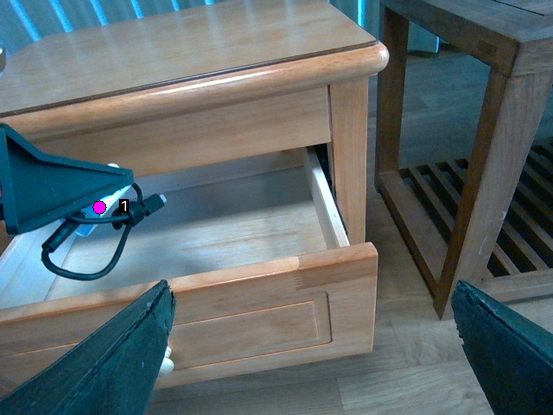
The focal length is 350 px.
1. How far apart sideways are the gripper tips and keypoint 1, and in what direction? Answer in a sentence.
The horizontal offset in the image from the tool tip to keypoint 1 is 13.4 centimetres left.
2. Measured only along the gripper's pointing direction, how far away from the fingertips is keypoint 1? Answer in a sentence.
Looking down the gripper's axis, the fingertips are behind keypoint 1 by 13.5 centimetres.
